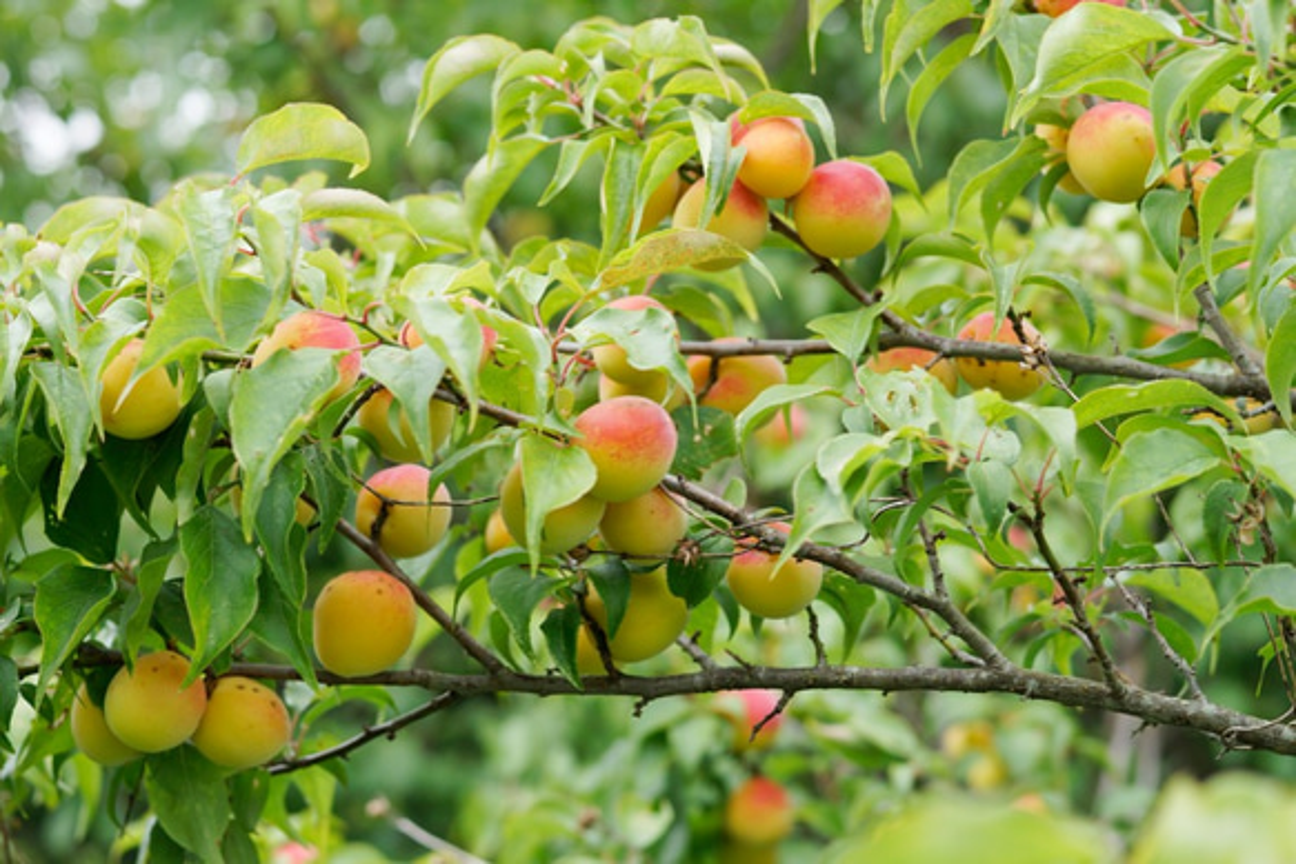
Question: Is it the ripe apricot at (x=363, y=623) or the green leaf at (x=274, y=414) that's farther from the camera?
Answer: The ripe apricot

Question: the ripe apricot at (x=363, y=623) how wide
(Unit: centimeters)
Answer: 4.4 cm

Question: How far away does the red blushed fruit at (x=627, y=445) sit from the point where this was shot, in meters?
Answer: 0.874 m

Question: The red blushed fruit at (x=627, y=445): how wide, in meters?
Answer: 0.041 m

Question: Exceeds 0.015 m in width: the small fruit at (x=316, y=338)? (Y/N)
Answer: Y

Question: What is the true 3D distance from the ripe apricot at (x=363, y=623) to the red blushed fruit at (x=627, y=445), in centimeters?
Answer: 16.3 cm

